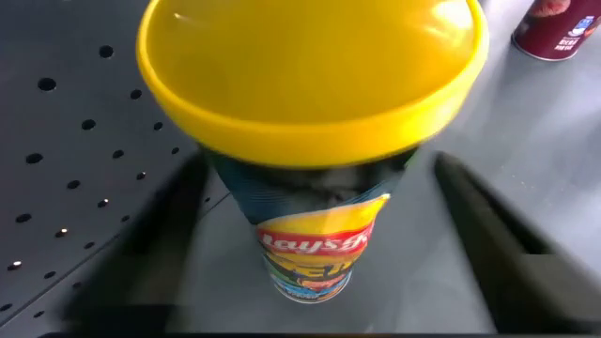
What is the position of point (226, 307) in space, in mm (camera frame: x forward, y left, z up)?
(230, 56, -100)

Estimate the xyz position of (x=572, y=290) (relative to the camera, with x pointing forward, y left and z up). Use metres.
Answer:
(0.069, -0.062, -0.026)

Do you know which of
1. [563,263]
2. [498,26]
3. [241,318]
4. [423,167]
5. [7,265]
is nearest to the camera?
[563,263]

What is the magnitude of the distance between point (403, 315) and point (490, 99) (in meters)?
0.24

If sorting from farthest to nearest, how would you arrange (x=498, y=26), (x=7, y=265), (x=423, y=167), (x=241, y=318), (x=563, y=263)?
(x=498, y=26), (x=423, y=167), (x=241, y=318), (x=7, y=265), (x=563, y=263)

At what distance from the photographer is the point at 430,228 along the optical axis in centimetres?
24.8

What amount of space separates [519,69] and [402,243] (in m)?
0.26

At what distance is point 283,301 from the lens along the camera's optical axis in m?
0.23

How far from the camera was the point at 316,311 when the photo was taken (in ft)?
0.73

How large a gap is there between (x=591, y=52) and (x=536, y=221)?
250 mm

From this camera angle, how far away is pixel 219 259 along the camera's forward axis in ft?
0.81

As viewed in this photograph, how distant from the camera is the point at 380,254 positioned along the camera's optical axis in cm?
23.9

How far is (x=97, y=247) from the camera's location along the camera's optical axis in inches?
8.46

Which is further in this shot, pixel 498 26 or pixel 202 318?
pixel 498 26

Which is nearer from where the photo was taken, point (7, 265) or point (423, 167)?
point (7, 265)

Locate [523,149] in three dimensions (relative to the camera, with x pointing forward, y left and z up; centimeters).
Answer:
(28.4, -20.9, 2.4)

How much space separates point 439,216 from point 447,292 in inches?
2.38

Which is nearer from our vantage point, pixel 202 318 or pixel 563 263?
pixel 563 263

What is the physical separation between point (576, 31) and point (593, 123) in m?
0.09

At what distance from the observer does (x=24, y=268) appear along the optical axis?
0.18 m

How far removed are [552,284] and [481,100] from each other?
29.7 cm

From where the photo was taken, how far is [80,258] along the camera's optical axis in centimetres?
21.0

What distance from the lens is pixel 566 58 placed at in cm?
33.4
